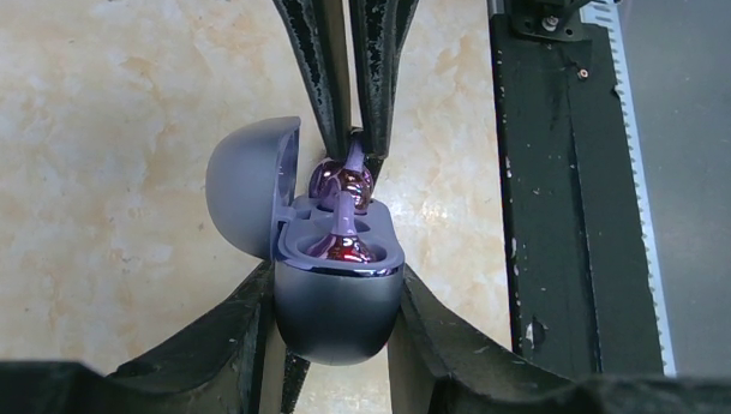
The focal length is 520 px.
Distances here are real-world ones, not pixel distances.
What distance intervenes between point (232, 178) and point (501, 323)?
1.033 ft

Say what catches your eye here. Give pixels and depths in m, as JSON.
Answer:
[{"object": "purple charging case", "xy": [336, 334], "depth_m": 0.102}]

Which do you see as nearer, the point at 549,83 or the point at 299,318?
the point at 299,318

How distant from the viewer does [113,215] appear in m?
0.322

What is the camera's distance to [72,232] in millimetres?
311

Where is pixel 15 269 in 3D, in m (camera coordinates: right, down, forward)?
(-0.210, 0.037, 0.296)

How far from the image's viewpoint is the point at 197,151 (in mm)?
350

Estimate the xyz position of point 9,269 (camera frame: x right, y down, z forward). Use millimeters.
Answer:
(-213, 37, 295)

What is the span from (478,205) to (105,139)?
270mm

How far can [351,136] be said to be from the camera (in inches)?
5.28

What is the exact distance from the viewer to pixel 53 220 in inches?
12.22

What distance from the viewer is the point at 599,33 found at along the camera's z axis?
1.585ft

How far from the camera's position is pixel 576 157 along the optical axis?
0.434 meters

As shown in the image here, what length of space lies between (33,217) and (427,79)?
300 mm

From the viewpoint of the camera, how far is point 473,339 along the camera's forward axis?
0.090 meters

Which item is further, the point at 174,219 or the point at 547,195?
the point at 547,195

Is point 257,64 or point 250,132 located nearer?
point 250,132

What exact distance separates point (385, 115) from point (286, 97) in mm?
270
